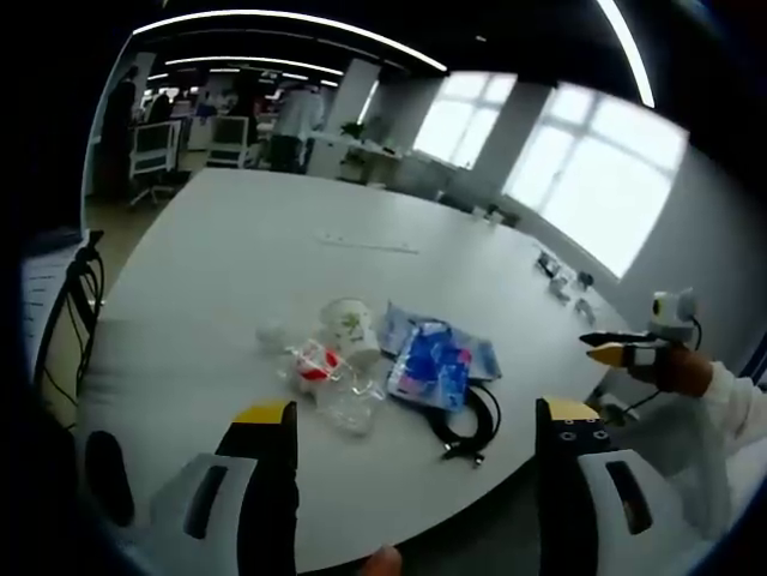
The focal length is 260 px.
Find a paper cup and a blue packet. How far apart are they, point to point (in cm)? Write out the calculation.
Paper cup: at (348, 318), depth ≈ 32.1 cm
Blue packet: at (429, 372), depth ≈ 33.1 cm
Gap across the image ≈ 12.9 cm
Depth gap = 33.1 − 32.1 = 1.0 cm
Straight-line distance = √(gap across the image² + depth gap²) = √(12.9² + 1.0²) = 12.9 cm
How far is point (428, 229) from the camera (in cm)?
92.9
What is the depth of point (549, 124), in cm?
218.7
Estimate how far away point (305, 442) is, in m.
0.225
